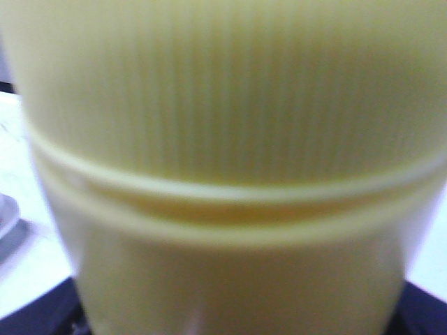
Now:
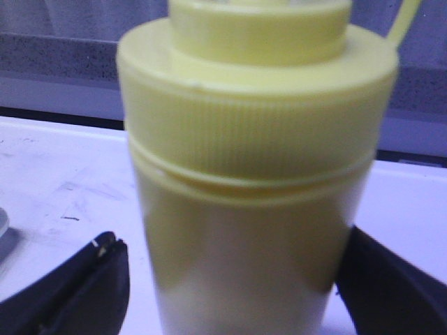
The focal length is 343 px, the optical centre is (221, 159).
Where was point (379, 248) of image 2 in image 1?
on the gripper
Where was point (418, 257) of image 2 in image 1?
out of view
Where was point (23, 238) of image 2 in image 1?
[33, 232]
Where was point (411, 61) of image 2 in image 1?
out of view
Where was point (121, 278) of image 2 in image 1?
on the gripper
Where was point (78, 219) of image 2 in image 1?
hidden
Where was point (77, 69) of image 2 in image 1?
hidden
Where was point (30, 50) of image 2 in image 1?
hidden
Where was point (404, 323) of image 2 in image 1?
on the gripper
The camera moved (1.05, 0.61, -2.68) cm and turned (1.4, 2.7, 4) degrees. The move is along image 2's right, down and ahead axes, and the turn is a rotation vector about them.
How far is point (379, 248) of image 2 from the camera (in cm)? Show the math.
Same point in image 1: it moves with the camera, so can't triangulate
Depth ≈ 9.3 cm
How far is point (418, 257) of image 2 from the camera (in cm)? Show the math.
Same point in image 1: out of view, so can't triangulate
Depth ≈ 23.8 cm
